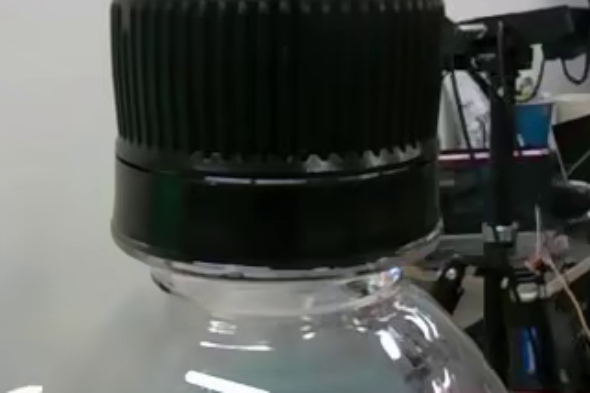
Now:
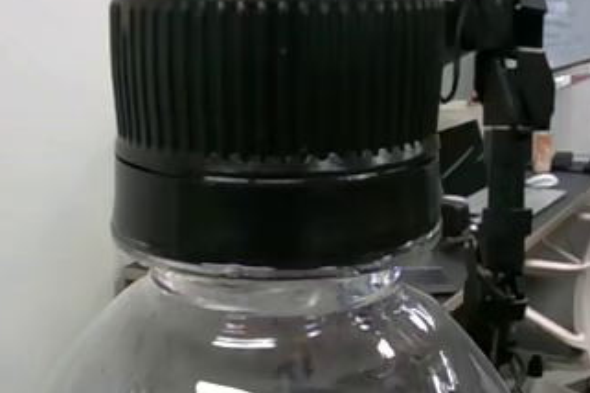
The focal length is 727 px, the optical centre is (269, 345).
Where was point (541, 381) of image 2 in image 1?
out of view
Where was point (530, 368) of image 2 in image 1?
out of view
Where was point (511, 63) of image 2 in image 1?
out of view
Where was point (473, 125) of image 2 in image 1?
out of view
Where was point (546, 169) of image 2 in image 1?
out of view
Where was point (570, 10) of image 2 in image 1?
out of view
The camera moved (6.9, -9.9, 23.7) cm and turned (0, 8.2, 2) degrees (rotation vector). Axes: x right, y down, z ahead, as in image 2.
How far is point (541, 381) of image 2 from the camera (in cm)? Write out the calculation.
Same point in image 1: out of view, so can't triangulate
Depth ~ 228.4 cm
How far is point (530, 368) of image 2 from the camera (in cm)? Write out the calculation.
Same point in image 1: out of view, so can't triangulate
Depth ~ 228.4 cm
